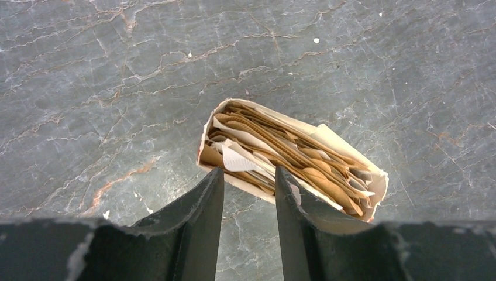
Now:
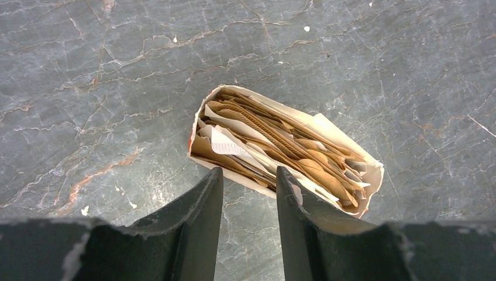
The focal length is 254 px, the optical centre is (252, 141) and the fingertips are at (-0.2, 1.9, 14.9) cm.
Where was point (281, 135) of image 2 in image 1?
[285, 145]
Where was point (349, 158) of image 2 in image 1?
[353, 167]
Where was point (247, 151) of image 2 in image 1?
[253, 161]
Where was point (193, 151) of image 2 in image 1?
[202, 160]
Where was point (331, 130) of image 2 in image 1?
[335, 140]
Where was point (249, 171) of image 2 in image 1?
[255, 179]
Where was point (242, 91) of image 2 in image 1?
[248, 103]
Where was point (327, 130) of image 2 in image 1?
[331, 140]
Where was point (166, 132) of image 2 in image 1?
[181, 142]
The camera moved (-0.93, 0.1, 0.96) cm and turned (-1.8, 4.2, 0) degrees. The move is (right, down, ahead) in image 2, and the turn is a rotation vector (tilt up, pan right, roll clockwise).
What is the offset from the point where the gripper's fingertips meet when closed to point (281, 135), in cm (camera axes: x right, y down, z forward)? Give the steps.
Same point in image 1: (285, 145)
Lens distortion: small
Without the rotation = (285, 145) rotated by (1.8, -4.2, 0) degrees = (266, 137)
Shift in x = 266 - 281 = -15 px
Pixels from centre = 266 - 252 = 14 px
Depth = (focal length * move right - pixels from centre * move ahead) / shift = (254 * (-0.93) - 14 * 0.96) / (-15) = (-236.22 - 13.44) / (-15) = -249.66 / (-15) = 16.6 cm
Right of the camera = (x - centre x) * depth / focal length = (281 - 252) * 16.6 / 254 = 1.9 cm
Down from the camera = (y - centre y) * depth / focal length = (135 - 141) * 16.6 / 254 = -0.4 cm
From the fingertips = (right, down, depth) - fingertips = (1.9, -0.4, 16.6) - (-0.2, 1.9, 14.9) = (2.1, -2.3, 1.7) cm
Between the fingers? no
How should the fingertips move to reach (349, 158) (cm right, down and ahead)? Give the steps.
Same point in image 1: (353, 167)
Lens distortion: small
Without the rotation = (353, 167) rotated by (1.8, -4.2, 0) degrees = (332, 158)
Shift in x = 332 - 349 = -17 px
Pixels from centre = 332 - 252 = 80 px
Depth = (focal length * move right - pixels from centre * move ahead) / shift = (254 * (-0.93) - 80 * 0.96) / (-17) = (-236.22 - 76.8) / (-17) = -313.02 / (-17) = 18.4 cm
Right of the camera = (x - centre x) * depth / focal length = (349 - 252) * 18.4 / 254 = 7.0 cm
Down from the camera = (y - centre y) * depth / focal length = (158 - 141) * 18.4 / 254 = 1.2 cm
From the fingertips = (right, down, depth) - fingertips = (7.0, 1.2, 18.4) - (-0.2, 1.9, 14.9) = (7.2, -0.7, 3.5) cm
Between the fingers? no
